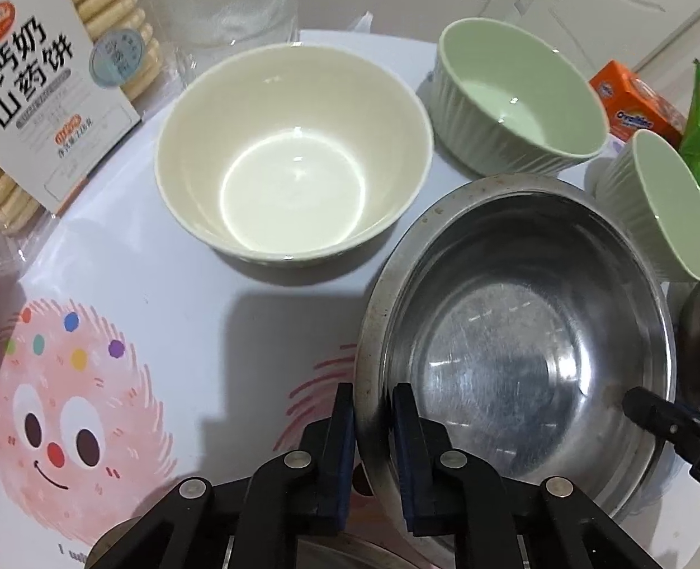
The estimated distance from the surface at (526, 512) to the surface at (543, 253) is 0.14m.
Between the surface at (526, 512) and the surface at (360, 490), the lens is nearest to the surface at (526, 512).
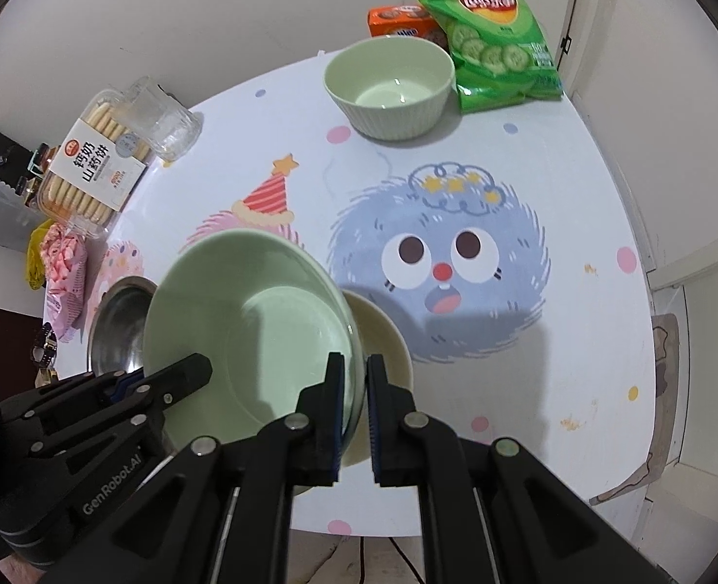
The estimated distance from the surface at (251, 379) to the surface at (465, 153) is 0.25m.
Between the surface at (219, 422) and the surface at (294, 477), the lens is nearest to the surface at (294, 477).
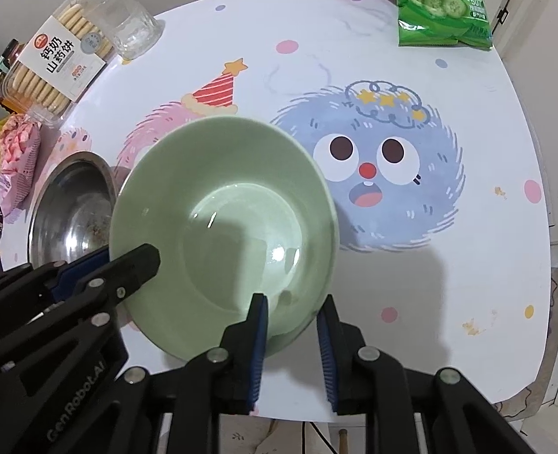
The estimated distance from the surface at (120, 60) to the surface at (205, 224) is 0.38m.
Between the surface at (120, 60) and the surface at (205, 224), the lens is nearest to the surface at (205, 224).
